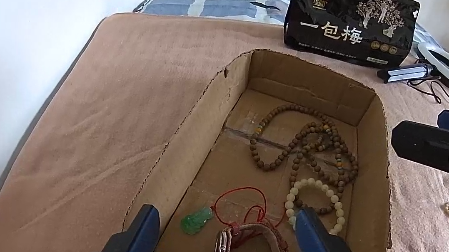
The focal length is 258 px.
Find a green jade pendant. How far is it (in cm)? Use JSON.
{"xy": [196, 222], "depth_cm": 20.7}
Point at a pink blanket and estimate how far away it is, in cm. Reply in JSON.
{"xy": [79, 115], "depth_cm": 28.4}
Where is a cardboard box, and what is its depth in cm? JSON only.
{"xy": [179, 148], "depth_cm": 20.3}
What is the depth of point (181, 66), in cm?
35.5
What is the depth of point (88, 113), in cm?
28.7
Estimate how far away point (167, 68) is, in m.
0.35
